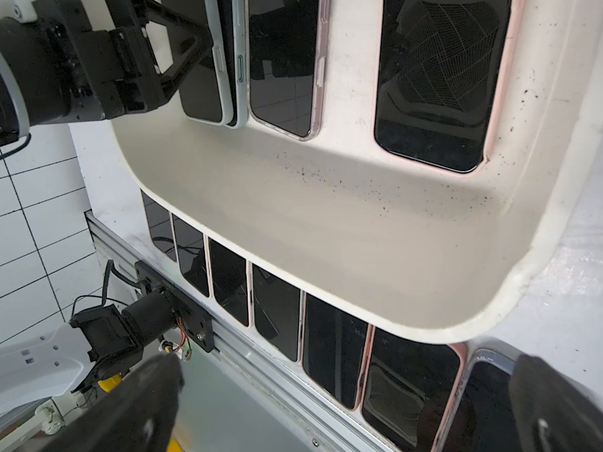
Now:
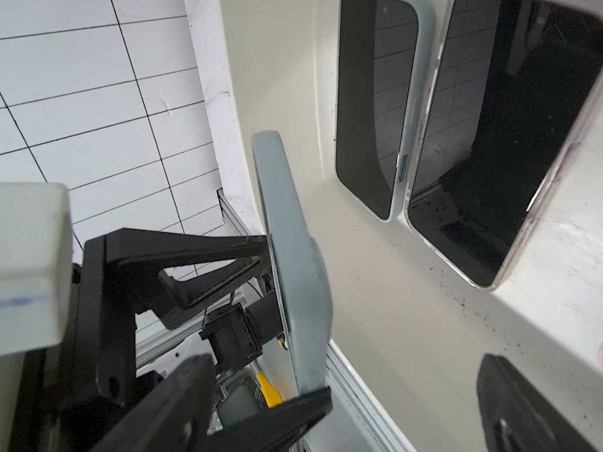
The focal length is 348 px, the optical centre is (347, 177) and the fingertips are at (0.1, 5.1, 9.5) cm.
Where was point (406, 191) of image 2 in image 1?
[247, 91]
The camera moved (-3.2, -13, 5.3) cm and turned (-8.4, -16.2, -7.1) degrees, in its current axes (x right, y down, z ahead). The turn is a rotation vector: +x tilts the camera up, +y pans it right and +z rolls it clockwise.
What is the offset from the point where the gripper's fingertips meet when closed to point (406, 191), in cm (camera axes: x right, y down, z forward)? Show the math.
Match in image 1: (247, 91)
Lens distortion: small
Without the rotation = (247, 91) rotated by (8.4, 16.2, 7.1) degrees = (360, 32)
Disparity in y = 32 - 191 = -159 px
Pixels from centre = 32 - 177 = -145 px
Depth = (focal length × move down - pixels from centre × move ahead) / disparity = (348 × (-13) - (-145) × 5.3) / (-159) = (-4524 - (-768.5)) / (-159) = -3755.5 / (-159) = 23.6 cm
Right of the camera = (x - centre x) × depth / focal length = (406 - 347) × 23.6 / 348 = 4.0 cm
Down from the camera = (y - centre y) × depth / focal length = (191 - 177) × 23.6 / 348 = 0.9 cm
From the fingertips = (right, down, depth) - fingertips = (4.0, 0.9, 23.6) - (0.1, 5.1, 9.5) = (3.9, -4.2, 14.1) cm
Is that point where the fingertips would close? no
